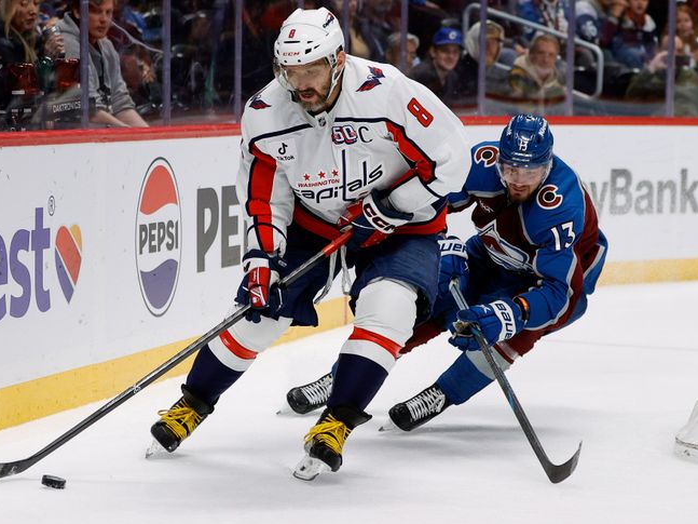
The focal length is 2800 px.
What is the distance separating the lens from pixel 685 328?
12.2m

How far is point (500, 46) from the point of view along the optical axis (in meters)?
14.4

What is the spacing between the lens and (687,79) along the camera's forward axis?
623 inches

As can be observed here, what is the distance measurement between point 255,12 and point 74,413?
10.6 feet

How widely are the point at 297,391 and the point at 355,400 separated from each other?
69.5 inches

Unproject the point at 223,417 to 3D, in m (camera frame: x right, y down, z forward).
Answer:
(-0.38, 0.47, 8.50)

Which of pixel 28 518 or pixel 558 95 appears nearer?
pixel 28 518

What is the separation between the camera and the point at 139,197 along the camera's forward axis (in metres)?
9.39

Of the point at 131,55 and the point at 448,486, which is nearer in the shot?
the point at 448,486

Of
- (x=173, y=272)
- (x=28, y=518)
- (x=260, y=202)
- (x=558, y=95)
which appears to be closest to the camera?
(x=28, y=518)

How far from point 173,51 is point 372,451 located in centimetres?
329

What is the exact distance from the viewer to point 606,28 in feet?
50.8

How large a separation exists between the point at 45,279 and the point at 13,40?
2.73ft

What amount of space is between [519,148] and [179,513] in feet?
5.52

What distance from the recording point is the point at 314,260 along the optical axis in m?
7.31

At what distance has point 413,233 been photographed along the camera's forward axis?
24.2 ft

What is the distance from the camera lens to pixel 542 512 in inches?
256

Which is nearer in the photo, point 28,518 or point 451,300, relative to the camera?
point 28,518

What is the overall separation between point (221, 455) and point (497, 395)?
6.22ft

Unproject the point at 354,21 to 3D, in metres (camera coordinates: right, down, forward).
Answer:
(0.02, -1.10, 12.78)

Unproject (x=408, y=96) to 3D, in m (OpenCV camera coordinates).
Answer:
(0.15, -0.41, 7.03)

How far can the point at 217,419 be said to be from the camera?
8.43 m

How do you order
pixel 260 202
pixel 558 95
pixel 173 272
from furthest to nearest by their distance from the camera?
pixel 558 95 > pixel 173 272 > pixel 260 202
